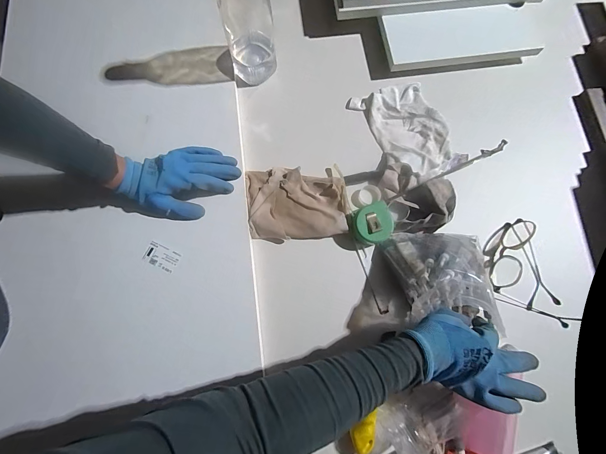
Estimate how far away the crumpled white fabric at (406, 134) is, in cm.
51.3
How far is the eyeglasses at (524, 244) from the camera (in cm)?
45.4
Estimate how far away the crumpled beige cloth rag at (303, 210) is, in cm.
47.9
